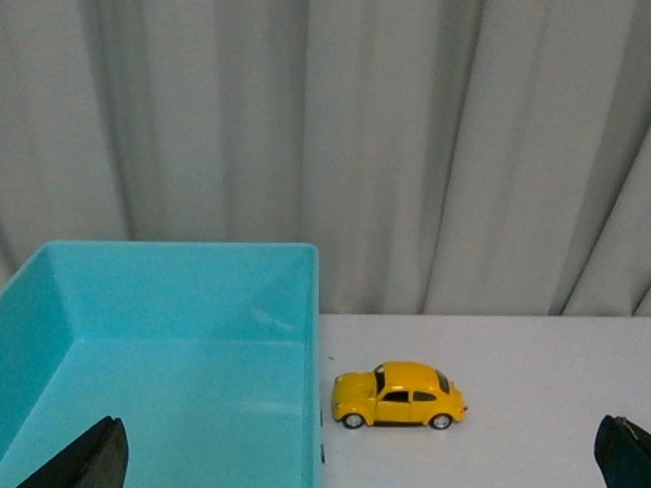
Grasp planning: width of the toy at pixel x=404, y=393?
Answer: 1.9 inches
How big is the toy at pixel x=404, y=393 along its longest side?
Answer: 4.0 inches
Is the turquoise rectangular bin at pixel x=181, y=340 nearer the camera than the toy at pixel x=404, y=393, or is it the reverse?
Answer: The toy
